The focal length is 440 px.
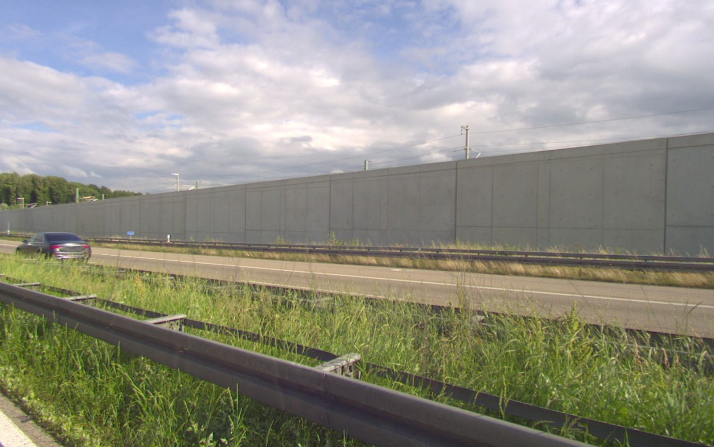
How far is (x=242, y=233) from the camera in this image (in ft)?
127

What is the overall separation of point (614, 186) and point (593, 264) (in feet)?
22.5

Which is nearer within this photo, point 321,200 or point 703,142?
point 703,142

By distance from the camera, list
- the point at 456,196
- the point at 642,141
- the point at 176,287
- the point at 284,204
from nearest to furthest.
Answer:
the point at 176,287
the point at 642,141
the point at 456,196
the point at 284,204

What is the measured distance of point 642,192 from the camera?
20.9m

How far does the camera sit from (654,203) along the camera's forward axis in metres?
20.6

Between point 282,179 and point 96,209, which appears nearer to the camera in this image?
point 282,179

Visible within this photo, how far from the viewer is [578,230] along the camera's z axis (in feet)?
73.6

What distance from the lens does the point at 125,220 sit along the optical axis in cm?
5298

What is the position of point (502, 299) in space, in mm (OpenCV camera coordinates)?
(3426, 1753, 10611)

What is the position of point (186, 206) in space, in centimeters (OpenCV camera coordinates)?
(-1764, -172, 4461)

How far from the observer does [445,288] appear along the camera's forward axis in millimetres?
12762

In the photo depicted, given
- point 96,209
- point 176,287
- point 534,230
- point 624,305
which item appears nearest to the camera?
point 176,287

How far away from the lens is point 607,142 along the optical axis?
21.7 meters

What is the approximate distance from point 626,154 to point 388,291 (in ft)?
51.3

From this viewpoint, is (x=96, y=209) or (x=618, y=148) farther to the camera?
(x=96, y=209)

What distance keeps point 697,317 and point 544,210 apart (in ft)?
50.8

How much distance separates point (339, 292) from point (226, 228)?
3107cm

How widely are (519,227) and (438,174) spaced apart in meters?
5.68

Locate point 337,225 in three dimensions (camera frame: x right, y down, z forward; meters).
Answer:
(-1.46, 0.18, 32.07)

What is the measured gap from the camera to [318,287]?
41.1 feet

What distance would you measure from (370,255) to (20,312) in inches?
697

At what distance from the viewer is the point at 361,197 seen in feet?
101
